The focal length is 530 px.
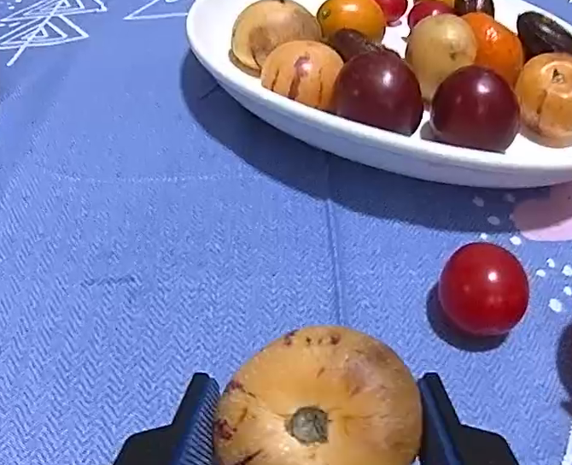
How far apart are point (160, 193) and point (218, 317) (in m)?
0.065

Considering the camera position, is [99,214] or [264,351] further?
[99,214]

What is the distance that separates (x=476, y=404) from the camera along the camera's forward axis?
147 millimetres

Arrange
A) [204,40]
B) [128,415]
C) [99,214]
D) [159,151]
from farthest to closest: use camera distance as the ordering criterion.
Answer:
[204,40] → [159,151] → [99,214] → [128,415]

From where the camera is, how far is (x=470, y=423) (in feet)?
0.466

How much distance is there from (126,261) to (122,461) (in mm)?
100

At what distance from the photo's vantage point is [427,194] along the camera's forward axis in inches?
8.50

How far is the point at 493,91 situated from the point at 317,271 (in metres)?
0.105

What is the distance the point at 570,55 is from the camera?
242 millimetres

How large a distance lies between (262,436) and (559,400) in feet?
0.345

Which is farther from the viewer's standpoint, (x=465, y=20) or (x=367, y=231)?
(x=465, y=20)

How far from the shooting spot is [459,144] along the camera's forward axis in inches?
8.23

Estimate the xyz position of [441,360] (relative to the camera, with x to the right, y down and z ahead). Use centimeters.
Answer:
(4.9, 4.0, 15.7)

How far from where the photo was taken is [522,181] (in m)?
0.188

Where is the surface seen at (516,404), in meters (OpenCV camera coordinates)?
(0.072, 0.053, 0.147)

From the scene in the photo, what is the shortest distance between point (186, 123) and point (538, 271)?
0.168 metres

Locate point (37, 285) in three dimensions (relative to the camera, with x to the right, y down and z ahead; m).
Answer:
(-0.086, 0.018, 0.167)

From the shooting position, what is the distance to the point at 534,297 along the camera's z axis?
178 millimetres

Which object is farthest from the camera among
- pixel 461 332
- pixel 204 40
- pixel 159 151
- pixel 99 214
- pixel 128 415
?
pixel 204 40

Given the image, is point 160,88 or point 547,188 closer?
point 547,188

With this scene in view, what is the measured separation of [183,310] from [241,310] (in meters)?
0.018

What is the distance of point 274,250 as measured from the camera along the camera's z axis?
0.187 meters

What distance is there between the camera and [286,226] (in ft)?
0.643
